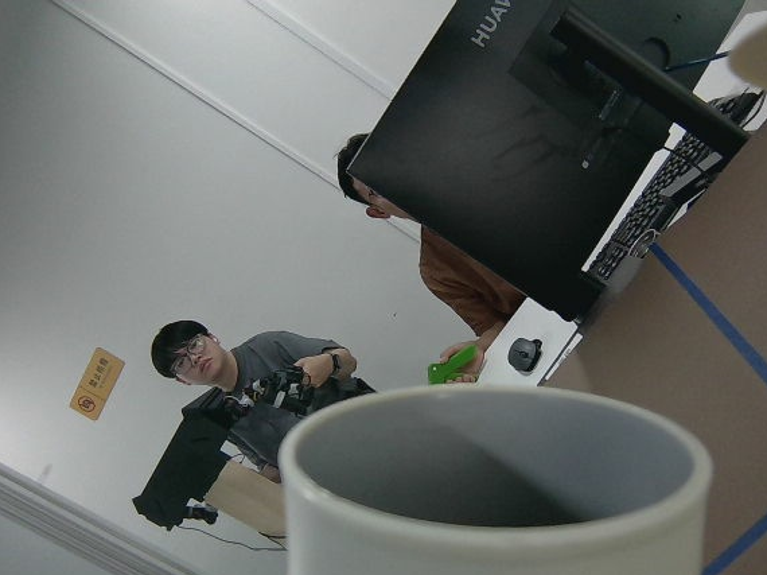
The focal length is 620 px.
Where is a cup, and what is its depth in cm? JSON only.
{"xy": [460, 515], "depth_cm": 15.9}
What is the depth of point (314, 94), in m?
2.523
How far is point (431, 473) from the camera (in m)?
0.155
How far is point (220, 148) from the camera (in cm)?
261.9
